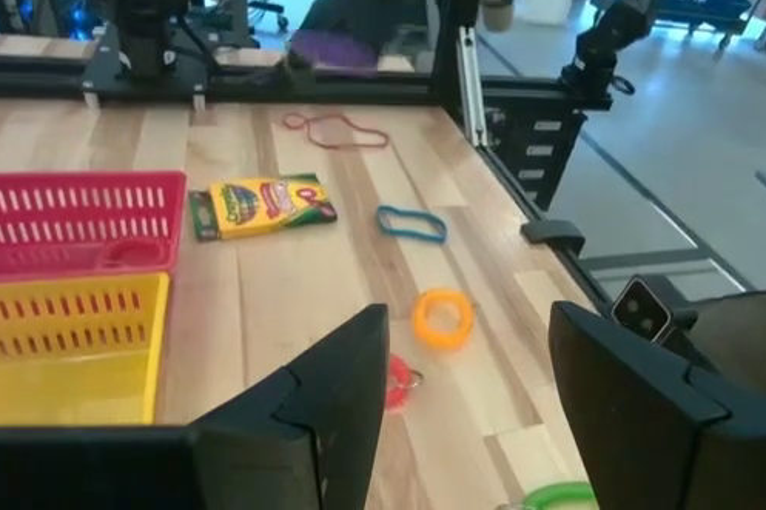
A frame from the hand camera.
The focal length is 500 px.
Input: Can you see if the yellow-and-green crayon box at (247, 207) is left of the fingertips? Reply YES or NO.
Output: YES
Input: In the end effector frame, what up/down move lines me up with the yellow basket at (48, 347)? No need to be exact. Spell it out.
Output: down: one hundred four millimetres
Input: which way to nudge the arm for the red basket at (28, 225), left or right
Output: left
